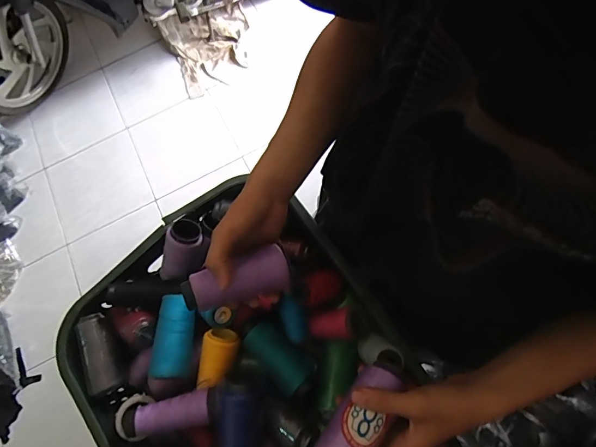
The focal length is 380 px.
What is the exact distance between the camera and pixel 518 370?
0.35 metres

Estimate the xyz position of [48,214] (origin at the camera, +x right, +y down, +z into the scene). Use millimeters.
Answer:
(-1044, -38, 1594)

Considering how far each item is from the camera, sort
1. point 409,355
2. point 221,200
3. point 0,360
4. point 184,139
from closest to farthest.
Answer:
point 409,355
point 221,200
point 0,360
point 184,139

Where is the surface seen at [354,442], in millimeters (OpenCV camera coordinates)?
(50, 197, 343)

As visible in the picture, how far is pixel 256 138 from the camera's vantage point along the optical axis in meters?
1.63

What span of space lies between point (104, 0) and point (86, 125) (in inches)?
20.74

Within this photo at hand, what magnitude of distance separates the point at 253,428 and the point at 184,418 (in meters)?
0.09

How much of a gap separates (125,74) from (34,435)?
4.864ft

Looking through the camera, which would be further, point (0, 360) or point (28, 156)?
point (28, 156)

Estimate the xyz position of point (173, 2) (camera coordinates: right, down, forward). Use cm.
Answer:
(-49.9, -88.6, 152.7)

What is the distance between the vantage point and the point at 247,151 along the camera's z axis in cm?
161.2

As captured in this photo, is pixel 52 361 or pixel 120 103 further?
pixel 120 103

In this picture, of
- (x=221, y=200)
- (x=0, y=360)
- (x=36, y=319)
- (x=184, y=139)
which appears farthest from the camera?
(x=184, y=139)

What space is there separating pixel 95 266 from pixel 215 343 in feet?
3.92

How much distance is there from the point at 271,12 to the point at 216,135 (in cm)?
66.0

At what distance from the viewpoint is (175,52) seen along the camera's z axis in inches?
69.84

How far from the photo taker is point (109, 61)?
1.79 m

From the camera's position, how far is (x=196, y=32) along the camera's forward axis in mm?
1810

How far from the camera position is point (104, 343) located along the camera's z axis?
1.799 ft

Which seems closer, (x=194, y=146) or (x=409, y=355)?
(x=409, y=355)

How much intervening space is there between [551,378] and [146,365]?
0.52 metres

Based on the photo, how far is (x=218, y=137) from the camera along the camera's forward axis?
165.6 centimetres

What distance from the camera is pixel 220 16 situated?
1793 millimetres
